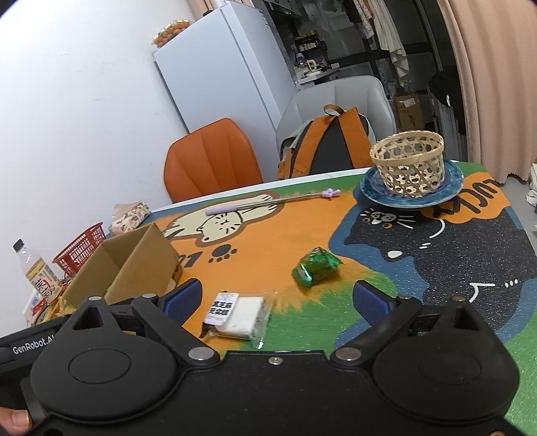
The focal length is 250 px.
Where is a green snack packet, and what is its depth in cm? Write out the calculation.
Position in the image: (318, 264)
Edge pixels: (305, 255), (324, 278)
Size in the image = sqrt((324 - 305)^2 + (278 - 255)^2) = 30 px
Physical size ≈ 3.4 cm
Depth = focal length * physical size / size in the image = 250 * 3.4 / 30 = 28.3 cm
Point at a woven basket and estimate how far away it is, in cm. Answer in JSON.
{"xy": [409, 161], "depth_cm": 27.2}
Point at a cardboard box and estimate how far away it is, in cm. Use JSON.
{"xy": [409, 108], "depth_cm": 224.7}
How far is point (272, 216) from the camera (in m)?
0.462
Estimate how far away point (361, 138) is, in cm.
66.9
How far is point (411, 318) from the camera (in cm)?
7.2
